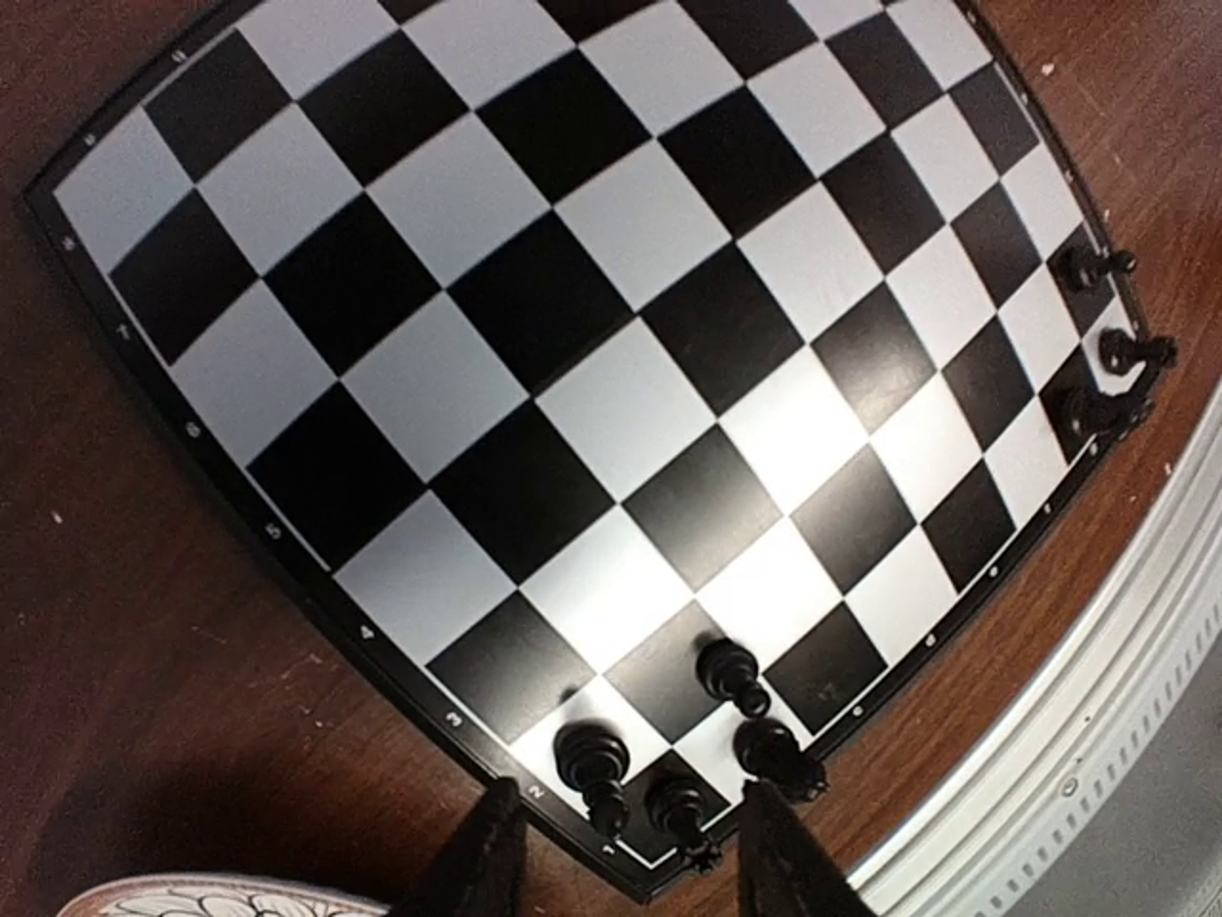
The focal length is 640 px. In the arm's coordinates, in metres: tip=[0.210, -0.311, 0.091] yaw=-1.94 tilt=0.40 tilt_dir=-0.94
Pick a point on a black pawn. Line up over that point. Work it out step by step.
Black pawn: pixel (592, 755)
Where the gripper would land: (578, 664)
Offset right in the picture ≈ 0.002 m
Offset up in the picture ≈ -0.023 m
Picture right, in the arm's axes = (cos(yaw), sin(yaw)) = (cos(-1.94), sin(-1.94)) = (-0.361, -0.933)
Picture up, in the arm's axes = (-sin(yaw), cos(yaw)) = (0.933, -0.361)
Move = offset right × picture right + offset up × picture up = 0.002 × (-0.361, -0.933) + (-0.023) × (0.933, -0.361) = (-0.022, 0.006) m
Goal = tip + move = (0.210, -0.311) + (-0.022, 0.006) = (0.188, -0.305) m
Distance to move = √((-0.022)² + 0.006²) = 0.023 m
Lined up before the move (within 0.02 m)? 0.023 ≥ 0.02, so no
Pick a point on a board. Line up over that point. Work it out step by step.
Board: pixel (600, 339)
Where the gripper would land: (578, 664)
Offset right in the picture ≈ 0.006 m
Offset up in the picture ≈ 0.079 m
Picture right, in the arm's axes = (cos(yaw), sin(yaw)) = (cos(-1.94), sin(-1.94)) = (-0.361, -0.933)
Picture up, in the arm's axes = (-sin(yaw), cos(yaw)) = (0.933, -0.361)
Move = offset right × picture right + offset up × picture up = 0.006 × (-0.361, -0.933) + 0.079 × (0.933, -0.361) = (0.072, -0.034) m
Goal = tip + move = (0.210, -0.311) + (0.072, -0.034) = (0.282, -0.345) m
Distance to move = √(0.072² + (-0.034)²) = 0.080 m
Lined up before the move (within 0.02 m)? 0.080 ≥ 0.02, so no
